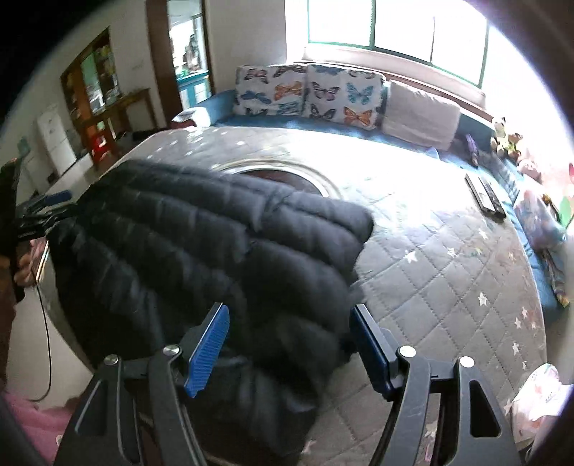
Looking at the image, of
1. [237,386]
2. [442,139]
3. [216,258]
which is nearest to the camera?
[237,386]

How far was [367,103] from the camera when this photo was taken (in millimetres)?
1420

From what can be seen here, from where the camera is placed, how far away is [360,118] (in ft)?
4.955

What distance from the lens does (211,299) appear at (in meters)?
0.161

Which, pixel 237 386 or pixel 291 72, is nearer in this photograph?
pixel 237 386

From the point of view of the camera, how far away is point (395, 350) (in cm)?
7.1

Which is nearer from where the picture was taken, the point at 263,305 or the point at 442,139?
the point at 263,305

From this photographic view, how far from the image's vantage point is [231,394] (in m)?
0.120

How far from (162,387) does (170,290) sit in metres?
0.133

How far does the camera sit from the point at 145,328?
0.471ft

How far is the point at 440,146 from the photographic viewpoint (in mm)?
1329

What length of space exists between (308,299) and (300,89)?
1961 mm

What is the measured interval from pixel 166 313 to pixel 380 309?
0.202 m

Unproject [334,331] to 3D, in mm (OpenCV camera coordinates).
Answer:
(33, 61, 143)

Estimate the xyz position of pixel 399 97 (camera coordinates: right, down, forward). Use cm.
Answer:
(89.8, -118.8, 128.5)

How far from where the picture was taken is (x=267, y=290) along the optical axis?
0.161 metres

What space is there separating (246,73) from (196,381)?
7.298ft

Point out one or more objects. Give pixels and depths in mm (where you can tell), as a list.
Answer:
- bed (283, 176)
- coat (215, 244): 185 mm
